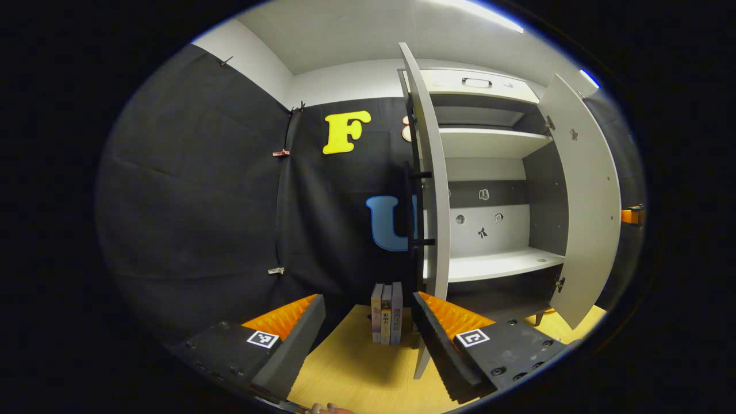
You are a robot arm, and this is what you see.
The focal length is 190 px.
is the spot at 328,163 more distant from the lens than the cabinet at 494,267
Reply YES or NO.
YES
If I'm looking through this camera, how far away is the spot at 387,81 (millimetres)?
1038 millimetres
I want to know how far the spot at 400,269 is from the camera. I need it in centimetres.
86.9 centimetres
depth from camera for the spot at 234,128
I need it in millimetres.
593 millimetres
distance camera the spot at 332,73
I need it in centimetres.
115.3 centimetres
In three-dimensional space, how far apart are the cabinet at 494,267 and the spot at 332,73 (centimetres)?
181.5 centimetres
